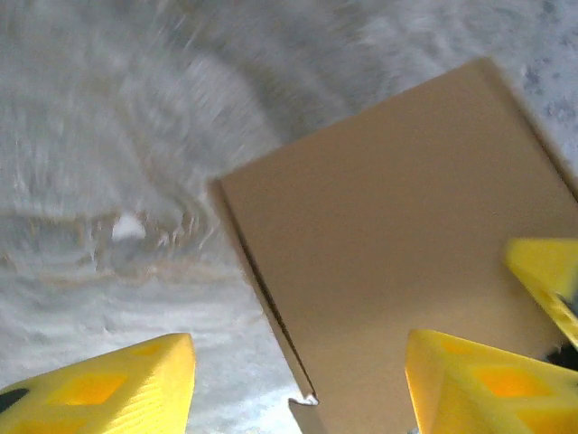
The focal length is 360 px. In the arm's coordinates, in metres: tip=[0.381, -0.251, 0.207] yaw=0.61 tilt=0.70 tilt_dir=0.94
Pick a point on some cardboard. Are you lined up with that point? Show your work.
Cardboard: pixel (372, 226)
Spot straight below the gripper: (124, 218)
Offset right in the picture ≈ 0.114 m
Offset up in the picture ≈ -0.001 m
Picture right, in the arm's axes = (cos(yaw), sin(yaw)) = (cos(0.61), sin(0.61)) = (0.820, 0.573)
Picture up, in the arm's axes = (-sin(yaw), cos(yaw)) = (-0.573, 0.820)
Move = offset right × picture right + offset up × picture up = 0.114 × (0.820, 0.573) + (-0.001) × (-0.573, 0.820) = (0.094, 0.065) m
Goal = tip + move = (0.381, -0.251) + (0.094, 0.065) = (0.475, -0.186) m
Distance to move = √(0.094² + 0.065²) = 0.114 m
Lined up (within 0.02 m)? 0.114 ≥ 0.02, so no
